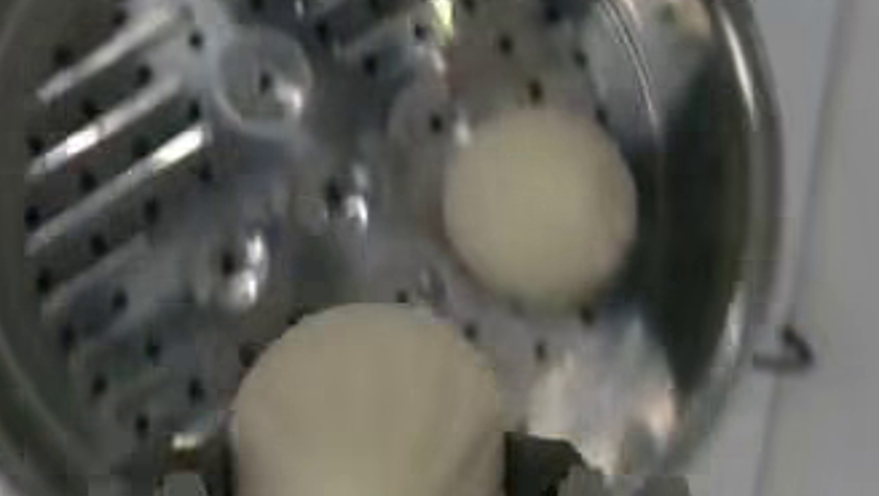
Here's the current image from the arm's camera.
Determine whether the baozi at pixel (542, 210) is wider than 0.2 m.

No

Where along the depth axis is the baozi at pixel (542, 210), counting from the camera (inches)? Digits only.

12.4

